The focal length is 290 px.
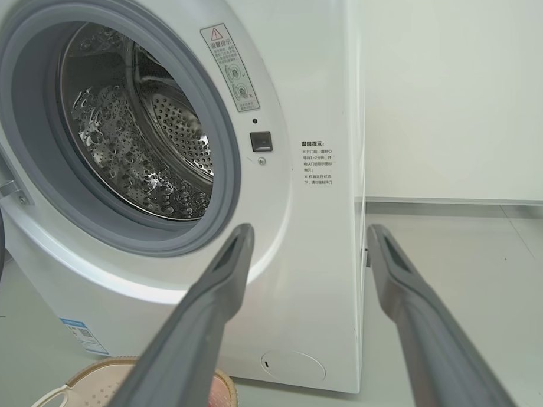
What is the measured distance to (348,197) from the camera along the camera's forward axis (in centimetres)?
28.0

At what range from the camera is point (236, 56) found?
259 millimetres

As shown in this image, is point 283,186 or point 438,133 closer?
point 283,186

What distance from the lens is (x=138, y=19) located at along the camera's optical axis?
0.863 feet

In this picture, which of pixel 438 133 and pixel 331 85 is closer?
pixel 331 85

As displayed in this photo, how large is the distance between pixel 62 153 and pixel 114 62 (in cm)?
25.8

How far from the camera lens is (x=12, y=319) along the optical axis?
0.783 m

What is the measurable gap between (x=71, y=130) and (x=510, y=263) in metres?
0.967

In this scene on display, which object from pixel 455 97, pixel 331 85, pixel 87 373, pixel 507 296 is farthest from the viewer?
pixel 455 97

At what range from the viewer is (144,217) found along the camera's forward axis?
0.485 meters

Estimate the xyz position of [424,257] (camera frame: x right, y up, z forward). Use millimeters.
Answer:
(412, -146, 745)

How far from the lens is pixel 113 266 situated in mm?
468

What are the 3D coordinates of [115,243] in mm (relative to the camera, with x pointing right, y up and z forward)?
(-224, -58, 437)

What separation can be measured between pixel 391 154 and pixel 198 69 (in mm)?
689

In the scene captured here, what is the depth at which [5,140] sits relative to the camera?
393 millimetres

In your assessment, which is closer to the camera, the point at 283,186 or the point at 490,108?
the point at 283,186

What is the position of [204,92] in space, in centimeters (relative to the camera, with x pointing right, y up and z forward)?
(-6.3, 10.5, 28.1)

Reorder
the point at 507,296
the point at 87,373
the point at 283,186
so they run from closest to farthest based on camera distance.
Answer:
the point at 283,186 < the point at 87,373 < the point at 507,296

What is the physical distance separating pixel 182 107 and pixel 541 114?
87.5cm

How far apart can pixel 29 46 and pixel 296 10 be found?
305 mm

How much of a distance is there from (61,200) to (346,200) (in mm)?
390

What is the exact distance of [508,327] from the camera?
1.738ft

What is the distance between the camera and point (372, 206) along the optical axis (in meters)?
1.004
